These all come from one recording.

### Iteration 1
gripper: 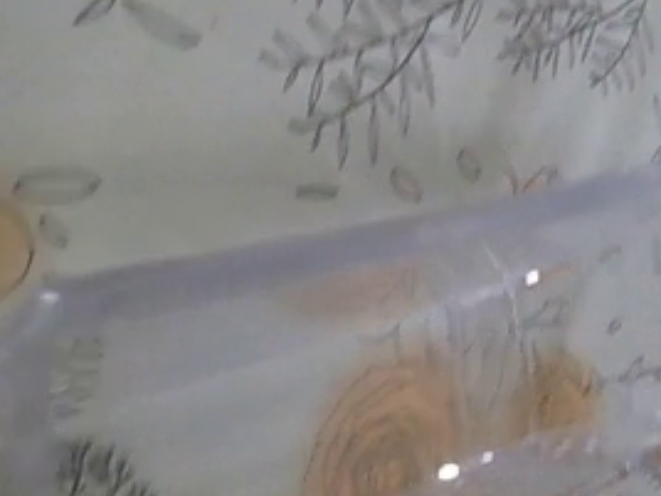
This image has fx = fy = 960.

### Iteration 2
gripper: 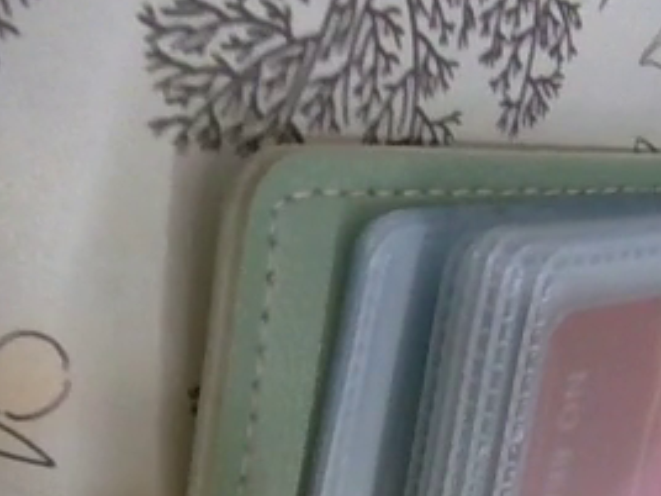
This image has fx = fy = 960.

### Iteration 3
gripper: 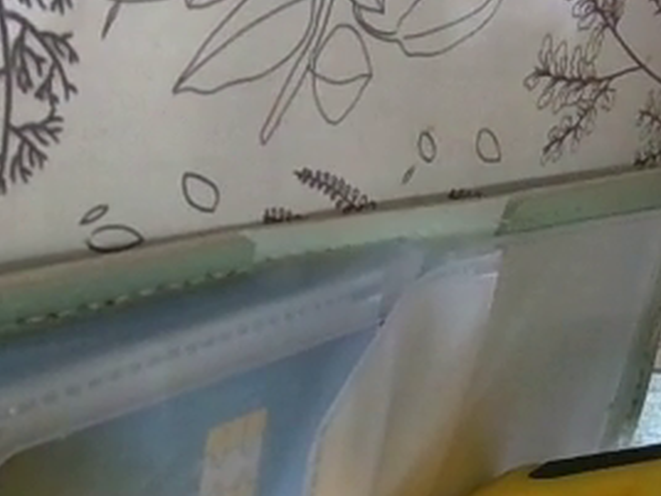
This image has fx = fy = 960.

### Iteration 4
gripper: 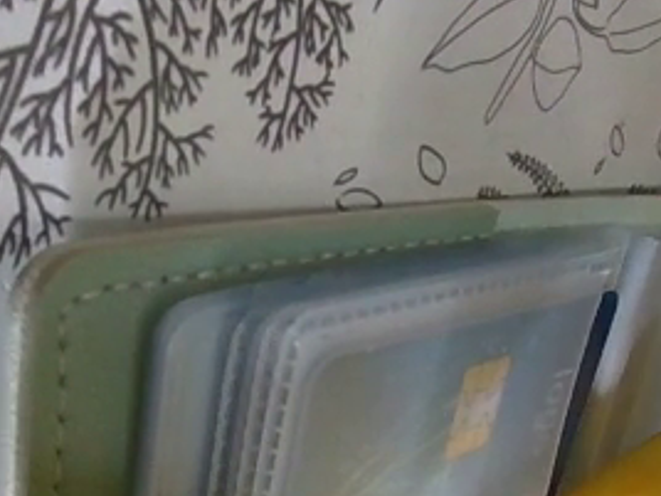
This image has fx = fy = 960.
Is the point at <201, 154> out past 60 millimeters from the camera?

yep

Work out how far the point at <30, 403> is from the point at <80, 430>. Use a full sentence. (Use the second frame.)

The straight-line distance between the point at <30, 403> and the point at <80, 430> is 5 millimeters.

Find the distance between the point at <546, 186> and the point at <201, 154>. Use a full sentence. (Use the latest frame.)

The vector from the point at <546, 186> to the point at <201, 154> has a length of 52 millimeters.

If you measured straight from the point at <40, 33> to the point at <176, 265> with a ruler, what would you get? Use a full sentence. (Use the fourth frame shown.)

The point at <40, 33> and the point at <176, 265> are 22 millimeters apart.

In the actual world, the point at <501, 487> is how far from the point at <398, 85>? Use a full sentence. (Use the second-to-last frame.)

The actual distance between the point at <501, 487> and the point at <398, 85> is close to 65 millimeters.

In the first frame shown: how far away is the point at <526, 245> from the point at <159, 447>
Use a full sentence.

The point at <159, 447> and the point at <526, 245> are 83 millimeters apart.

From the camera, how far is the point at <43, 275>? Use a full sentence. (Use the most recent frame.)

The range from the camera to the point at <43, 275> is 71 millimeters.

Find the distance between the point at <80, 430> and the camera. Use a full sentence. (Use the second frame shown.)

In camera coordinates, the point at <80, 430> has a depth of 75 millimeters.

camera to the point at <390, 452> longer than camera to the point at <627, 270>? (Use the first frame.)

nope

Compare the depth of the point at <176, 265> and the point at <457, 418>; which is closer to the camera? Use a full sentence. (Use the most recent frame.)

When the point at <176, 265> and the point at <457, 418> are compared by distance to the camera, the closer is the point at <176, 265>.

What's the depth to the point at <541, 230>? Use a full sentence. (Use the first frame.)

The distance from the camera to the point at <541, 230> is 181 millimeters.

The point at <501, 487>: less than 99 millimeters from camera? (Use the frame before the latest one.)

nope

